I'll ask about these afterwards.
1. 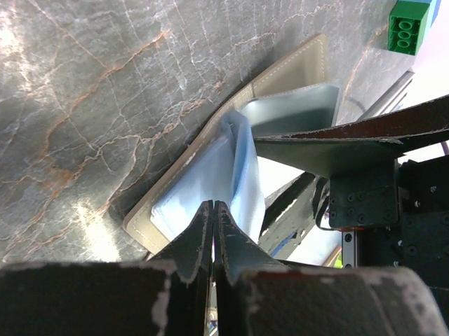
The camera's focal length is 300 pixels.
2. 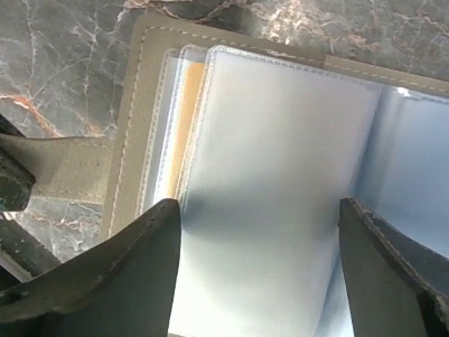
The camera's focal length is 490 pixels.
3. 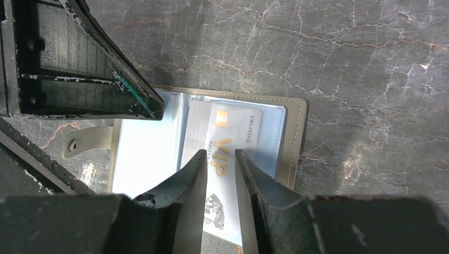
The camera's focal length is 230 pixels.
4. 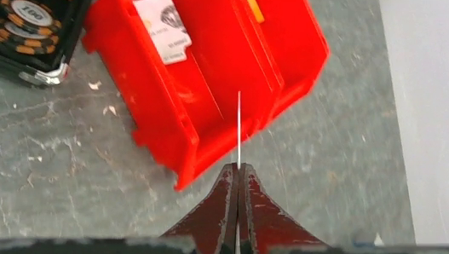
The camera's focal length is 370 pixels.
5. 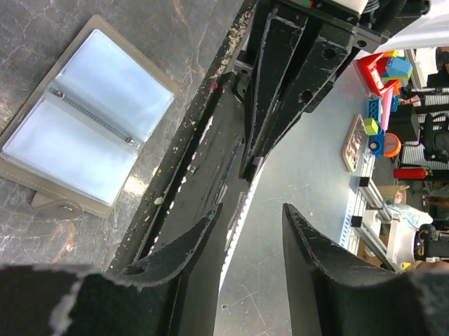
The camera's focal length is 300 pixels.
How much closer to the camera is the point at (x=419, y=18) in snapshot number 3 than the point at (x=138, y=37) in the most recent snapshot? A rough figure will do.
21 centimetres.
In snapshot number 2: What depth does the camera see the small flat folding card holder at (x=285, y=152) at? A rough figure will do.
About 15 centimetres.
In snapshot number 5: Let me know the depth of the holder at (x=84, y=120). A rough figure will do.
About 28 centimetres.
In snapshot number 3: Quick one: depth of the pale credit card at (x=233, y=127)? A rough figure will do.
About 16 centimetres.
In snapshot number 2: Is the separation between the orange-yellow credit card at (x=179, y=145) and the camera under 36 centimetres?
Yes.
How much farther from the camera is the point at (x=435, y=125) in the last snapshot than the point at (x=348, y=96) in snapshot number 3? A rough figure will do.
303 centimetres.
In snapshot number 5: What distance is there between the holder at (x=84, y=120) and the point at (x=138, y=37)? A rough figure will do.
About 11 centimetres.
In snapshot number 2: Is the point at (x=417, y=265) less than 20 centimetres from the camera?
Yes.
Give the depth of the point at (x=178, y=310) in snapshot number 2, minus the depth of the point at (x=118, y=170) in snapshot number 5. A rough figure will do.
-13 centimetres.
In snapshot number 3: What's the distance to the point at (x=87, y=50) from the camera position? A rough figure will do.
About 13 centimetres.
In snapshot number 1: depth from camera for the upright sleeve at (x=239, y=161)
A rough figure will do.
About 16 centimetres.
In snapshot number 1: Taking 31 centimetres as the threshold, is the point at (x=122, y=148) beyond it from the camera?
No.
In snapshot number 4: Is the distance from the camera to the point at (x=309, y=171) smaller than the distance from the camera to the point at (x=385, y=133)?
Yes.
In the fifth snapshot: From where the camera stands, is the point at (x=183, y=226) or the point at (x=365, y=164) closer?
The point at (x=183, y=226).
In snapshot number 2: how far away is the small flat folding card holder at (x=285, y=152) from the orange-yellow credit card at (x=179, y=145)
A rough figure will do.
About 4 centimetres.
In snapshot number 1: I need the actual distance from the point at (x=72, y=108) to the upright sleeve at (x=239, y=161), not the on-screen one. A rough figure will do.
About 8 centimetres.
